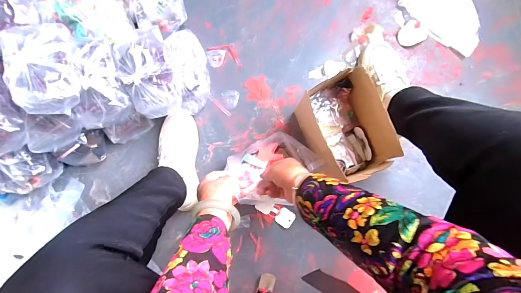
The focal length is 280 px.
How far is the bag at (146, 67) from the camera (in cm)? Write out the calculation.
Opposite edges: (135, 29), (162, 117)
True size: about 19.3 cm
Apparent size = sqrt((162 - 135)^2 + (117 - 29)^2) = 92 px
Distance from the camera = focal length * true size / apparent size = 280 * 19.3 / 92 = 58.7 cm
